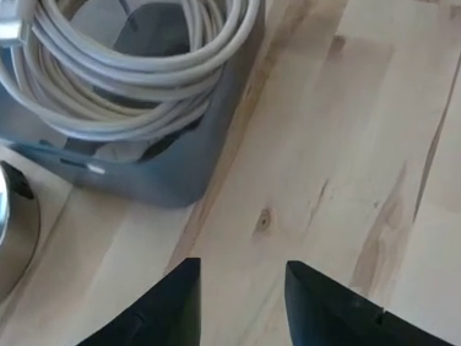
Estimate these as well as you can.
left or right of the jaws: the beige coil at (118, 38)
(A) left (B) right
(A)
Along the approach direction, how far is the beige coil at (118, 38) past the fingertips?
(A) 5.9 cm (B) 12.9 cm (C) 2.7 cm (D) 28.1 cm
(D)
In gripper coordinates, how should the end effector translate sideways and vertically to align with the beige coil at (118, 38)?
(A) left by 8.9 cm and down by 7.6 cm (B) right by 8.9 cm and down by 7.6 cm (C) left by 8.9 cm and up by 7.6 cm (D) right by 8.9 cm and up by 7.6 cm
(C)
